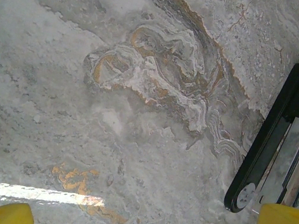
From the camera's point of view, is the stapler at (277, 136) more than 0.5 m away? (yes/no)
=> no
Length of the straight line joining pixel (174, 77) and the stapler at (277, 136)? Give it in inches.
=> 5.4
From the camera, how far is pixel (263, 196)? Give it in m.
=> 0.223
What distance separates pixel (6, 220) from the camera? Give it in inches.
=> 2.9
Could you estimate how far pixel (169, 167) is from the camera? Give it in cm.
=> 17.7
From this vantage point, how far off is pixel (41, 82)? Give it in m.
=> 0.110
